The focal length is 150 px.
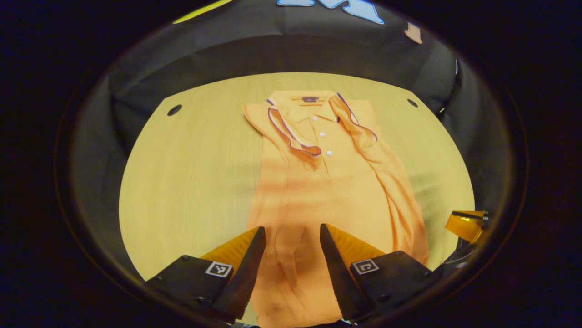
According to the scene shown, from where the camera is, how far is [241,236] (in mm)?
116

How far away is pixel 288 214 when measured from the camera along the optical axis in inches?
7.75

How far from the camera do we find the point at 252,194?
211 millimetres

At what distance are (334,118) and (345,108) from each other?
0.04 metres

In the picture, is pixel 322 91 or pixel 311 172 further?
pixel 322 91

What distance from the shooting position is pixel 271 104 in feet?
1.04

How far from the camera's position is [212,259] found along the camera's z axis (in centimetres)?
7.0

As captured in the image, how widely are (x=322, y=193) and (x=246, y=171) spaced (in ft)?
0.42

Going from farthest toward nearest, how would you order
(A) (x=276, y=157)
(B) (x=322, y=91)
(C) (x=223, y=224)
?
(B) (x=322, y=91)
(A) (x=276, y=157)
(C) (x=223, y=224)

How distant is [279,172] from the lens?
0.752 ft

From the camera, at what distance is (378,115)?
0.32 metres

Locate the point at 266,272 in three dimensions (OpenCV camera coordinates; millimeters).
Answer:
(-35, 167, 152)

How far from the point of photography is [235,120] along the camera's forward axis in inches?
12.05

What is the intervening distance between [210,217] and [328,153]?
231mm

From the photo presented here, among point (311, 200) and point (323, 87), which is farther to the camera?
point (323, 87)

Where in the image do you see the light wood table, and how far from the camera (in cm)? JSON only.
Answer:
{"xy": [191, 173], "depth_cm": 23.5}

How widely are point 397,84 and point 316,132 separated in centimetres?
58.5

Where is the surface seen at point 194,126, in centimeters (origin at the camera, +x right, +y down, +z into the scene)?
(-24.7, -11.8, 30.0)
